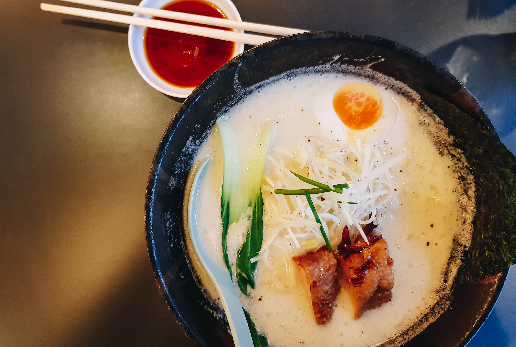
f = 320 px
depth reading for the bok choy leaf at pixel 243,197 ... 8.1 inches
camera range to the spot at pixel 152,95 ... 9.2 inches
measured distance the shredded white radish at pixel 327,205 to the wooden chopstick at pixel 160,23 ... 6.2 inches
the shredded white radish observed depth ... 8.0 inches
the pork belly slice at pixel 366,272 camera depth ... 7.4 inches
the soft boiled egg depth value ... 8.2 inches
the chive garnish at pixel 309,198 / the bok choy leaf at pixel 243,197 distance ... 1.7 inches
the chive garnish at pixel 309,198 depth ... 7.4 inches
